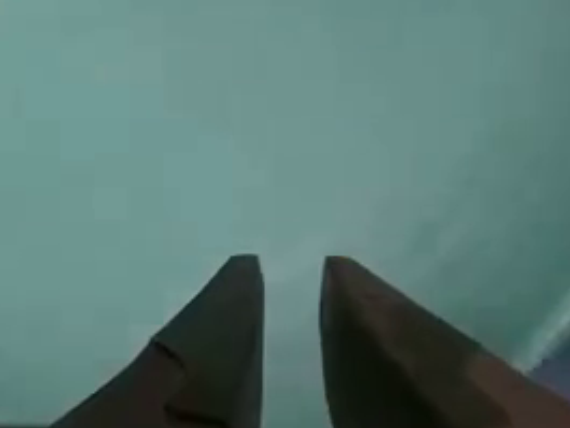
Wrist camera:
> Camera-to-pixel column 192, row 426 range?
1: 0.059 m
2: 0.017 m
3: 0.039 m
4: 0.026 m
1
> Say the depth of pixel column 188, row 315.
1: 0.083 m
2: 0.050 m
1
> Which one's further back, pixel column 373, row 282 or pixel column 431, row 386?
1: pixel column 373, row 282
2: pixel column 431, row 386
1
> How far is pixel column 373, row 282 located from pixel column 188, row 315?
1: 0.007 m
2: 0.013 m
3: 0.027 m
3
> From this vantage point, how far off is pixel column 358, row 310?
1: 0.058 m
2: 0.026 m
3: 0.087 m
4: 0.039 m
3
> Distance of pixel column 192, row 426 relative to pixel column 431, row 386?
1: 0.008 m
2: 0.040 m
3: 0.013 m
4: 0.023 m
4
